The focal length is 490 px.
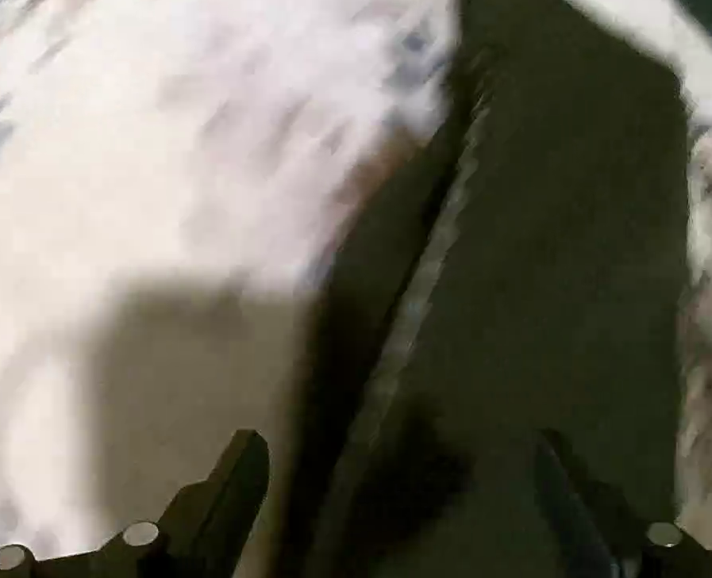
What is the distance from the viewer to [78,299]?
7.15 inches

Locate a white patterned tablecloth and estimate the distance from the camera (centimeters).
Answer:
(76, 127), 19.4 centimeters

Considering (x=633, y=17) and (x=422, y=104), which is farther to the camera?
(x=633, y=17)

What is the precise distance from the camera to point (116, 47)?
0.668 feet

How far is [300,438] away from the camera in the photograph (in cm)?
20.0

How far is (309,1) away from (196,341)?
0.693ft

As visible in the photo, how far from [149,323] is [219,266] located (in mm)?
39

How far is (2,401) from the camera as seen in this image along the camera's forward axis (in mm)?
158

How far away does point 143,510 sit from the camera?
16.8cm

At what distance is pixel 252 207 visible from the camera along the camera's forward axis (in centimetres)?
22.0

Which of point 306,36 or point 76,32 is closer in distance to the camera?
point 76,32

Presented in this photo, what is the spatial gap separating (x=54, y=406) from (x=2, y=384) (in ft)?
0.084

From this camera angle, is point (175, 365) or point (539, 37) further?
point (539, 37)

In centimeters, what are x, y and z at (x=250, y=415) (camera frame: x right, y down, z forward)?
(-4.5, 5.2, 19.7)

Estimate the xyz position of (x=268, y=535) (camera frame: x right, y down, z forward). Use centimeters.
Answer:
(-3.9, 10.3, 18.6)

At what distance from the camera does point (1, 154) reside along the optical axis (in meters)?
0.176

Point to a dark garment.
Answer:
(553, 262)

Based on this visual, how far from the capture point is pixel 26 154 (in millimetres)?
181

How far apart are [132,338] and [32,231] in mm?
67
